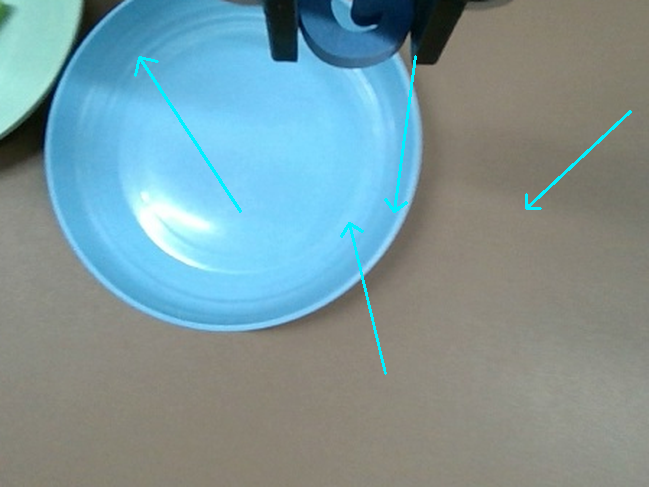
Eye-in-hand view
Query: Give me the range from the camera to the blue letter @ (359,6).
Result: 15.0 cm
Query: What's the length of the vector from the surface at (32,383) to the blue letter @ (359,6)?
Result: 27.1 cm
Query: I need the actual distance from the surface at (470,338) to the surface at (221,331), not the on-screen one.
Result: 13.5 cm
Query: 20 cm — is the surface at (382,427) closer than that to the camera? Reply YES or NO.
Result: NO
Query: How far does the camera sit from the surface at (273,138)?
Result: 31.1 cm
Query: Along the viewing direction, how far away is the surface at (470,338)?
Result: 30.3 cm
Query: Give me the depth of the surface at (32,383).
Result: 30.7 cm
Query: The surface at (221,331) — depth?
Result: 30.7 cm
